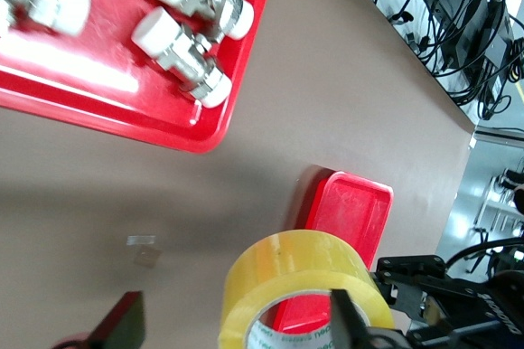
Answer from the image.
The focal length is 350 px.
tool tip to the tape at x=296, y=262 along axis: 7 cm.
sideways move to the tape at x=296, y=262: Right: 3 cm.
